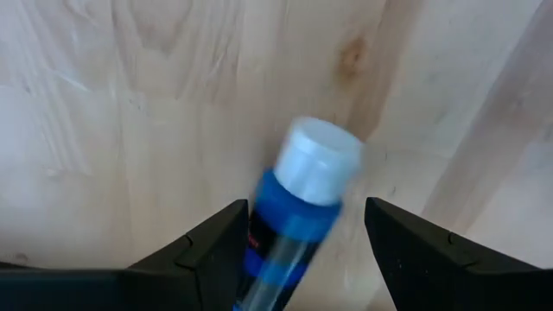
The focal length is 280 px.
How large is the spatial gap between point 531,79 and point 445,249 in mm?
90

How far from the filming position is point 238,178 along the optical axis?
0.483 feet

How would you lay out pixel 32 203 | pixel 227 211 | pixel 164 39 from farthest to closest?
pixel 32 203 → pixel 164 39 → pixel 227 211

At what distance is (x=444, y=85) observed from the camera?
0.112m

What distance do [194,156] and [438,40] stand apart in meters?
0.118

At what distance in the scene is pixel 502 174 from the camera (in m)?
0.131

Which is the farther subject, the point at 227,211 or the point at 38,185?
the point at 38,185

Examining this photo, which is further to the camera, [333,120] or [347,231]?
[347,231]

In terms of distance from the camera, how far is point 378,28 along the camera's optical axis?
0.104m

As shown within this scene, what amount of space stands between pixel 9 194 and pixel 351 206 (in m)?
0.206

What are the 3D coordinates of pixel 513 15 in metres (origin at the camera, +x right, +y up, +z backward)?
(0.083, 0.050, -0.098)

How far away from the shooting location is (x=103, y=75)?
124 mm

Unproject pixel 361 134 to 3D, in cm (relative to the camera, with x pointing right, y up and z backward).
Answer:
(3.8, 1.1, -12.8)

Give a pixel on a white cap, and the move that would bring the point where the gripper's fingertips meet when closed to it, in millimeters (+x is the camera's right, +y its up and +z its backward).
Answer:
[321, 160], offset (5, 18, 12)

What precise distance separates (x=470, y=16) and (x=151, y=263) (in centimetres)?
12.7

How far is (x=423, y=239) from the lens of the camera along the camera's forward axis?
0.070 metres

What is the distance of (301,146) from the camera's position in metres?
0.098

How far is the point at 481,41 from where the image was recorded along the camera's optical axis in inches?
4.05
